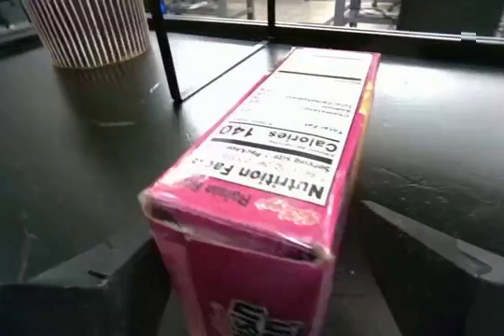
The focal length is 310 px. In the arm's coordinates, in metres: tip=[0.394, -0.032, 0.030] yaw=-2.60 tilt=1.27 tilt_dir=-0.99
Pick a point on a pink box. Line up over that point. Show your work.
Pink box: pixel (271, 177)
Spot straight below the gripper: (279, 219)
Gap right in the image ≈ -0.001 m
Gap up in the image ≈ -0.019 m (as if seen from straight overhead; perspective puts the point's pixel above the landing spot)
Image right, in the arm's axes = (cos(yaw), sin(yaw)) = (cos(-2.60), sin(-2.60)) = (-0.857, -0.516)
Image up, in the arm's axes = (-sin(yaw), cos(yaw)) = (0.516, -0.857)
Move = gap right × image right + gap up × image up = -0.001 × (-0.857, -0.516) + (-0.019) × (0.516, -0.857) = (-0.009, 0.017) m
New position = tip + move = (0.394, -0.032) + (-0.009, 0.017) = (0.385, -0.015) m
Distance to move = √((-0.009)² + 0.017²) = 0.019 m
Lined up to begin with (within 0.02 m)? 0.019 < 0.02, so yes
